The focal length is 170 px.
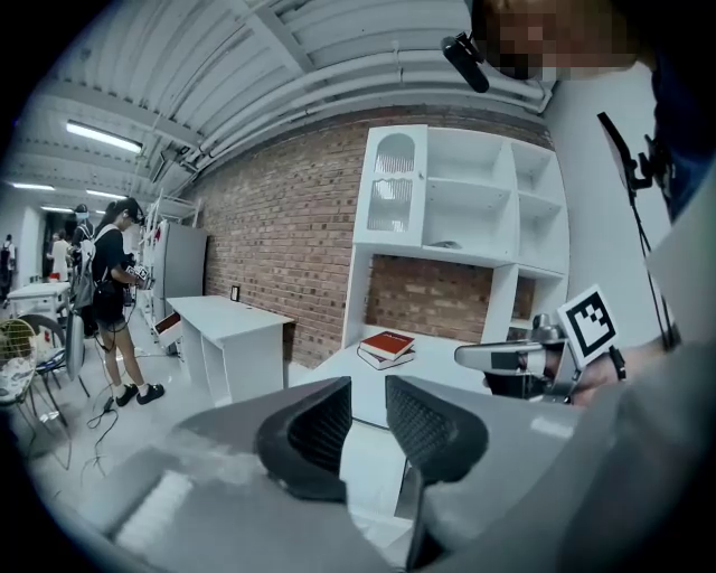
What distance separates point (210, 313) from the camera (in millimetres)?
947

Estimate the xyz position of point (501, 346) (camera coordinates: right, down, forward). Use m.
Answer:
(0.156, 0.065, 0.152)

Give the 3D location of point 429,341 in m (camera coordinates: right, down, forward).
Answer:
(0.365, 0.292, 0.864)

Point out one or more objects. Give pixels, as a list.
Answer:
- person (113, 301)

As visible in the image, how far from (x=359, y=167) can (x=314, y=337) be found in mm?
1245

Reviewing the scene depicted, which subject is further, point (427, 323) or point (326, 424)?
point (427, 323)

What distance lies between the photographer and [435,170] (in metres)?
0.815

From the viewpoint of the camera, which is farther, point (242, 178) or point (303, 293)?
point (242, 178)

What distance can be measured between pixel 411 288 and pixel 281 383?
118.0 cm

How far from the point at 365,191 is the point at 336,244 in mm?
459

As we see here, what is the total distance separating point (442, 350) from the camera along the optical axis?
0.831 metres

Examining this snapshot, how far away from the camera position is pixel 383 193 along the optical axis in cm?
68.8

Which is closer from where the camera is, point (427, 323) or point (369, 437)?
point (369, 437)

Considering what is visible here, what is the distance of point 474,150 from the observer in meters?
0.643

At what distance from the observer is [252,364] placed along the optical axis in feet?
2.869

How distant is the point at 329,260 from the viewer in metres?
1.115

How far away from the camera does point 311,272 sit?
116.0 cm

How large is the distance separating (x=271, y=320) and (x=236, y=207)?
4.239 feet
